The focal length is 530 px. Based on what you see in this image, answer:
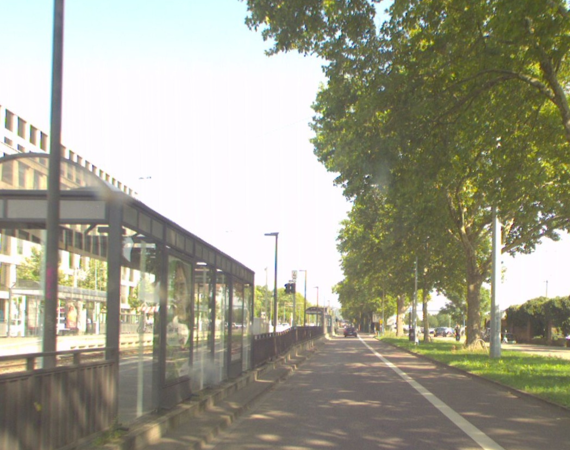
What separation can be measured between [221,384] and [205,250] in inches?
105

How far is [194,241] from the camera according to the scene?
866 cm

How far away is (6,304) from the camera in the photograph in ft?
191

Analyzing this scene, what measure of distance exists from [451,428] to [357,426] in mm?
1329

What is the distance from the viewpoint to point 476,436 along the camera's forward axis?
624 centimetres

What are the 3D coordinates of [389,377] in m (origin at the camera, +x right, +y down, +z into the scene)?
(2.94, 4.18, 14.03)

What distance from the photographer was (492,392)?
10501mm

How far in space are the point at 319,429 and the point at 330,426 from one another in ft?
0.63

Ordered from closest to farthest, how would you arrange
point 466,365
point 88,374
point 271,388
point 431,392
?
1. point 88,374
2. point 431,392
3. point 271,388
4. point 466,365

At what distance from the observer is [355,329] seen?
71.2 m

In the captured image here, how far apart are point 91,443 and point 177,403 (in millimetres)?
2598

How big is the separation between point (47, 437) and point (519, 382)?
990 cm

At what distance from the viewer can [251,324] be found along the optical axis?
13.8m

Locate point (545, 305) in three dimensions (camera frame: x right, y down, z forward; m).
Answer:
(21.09, 6.24, 40.22)

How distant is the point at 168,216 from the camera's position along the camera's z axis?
730 cm

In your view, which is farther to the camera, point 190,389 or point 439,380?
point 439,380

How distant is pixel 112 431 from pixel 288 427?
8.88 feet

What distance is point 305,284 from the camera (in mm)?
34515

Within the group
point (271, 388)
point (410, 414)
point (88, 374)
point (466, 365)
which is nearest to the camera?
point (88, 374)

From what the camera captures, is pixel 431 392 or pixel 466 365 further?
pixel 466 365

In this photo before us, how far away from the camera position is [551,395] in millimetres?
8990

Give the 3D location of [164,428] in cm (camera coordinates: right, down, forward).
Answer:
(-151, 254, 653)

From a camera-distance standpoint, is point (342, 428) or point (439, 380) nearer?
point (342, 428)
